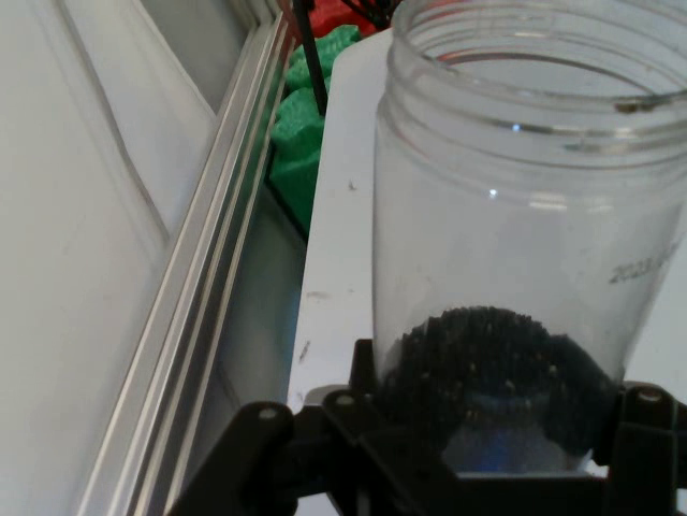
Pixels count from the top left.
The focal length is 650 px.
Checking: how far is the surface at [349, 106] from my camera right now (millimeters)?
695
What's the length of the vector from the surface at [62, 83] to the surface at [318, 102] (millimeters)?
300
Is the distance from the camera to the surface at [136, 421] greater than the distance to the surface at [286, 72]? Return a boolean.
False
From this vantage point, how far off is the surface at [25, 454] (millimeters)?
480
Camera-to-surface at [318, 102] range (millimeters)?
811
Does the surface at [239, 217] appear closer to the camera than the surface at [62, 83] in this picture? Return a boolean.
False
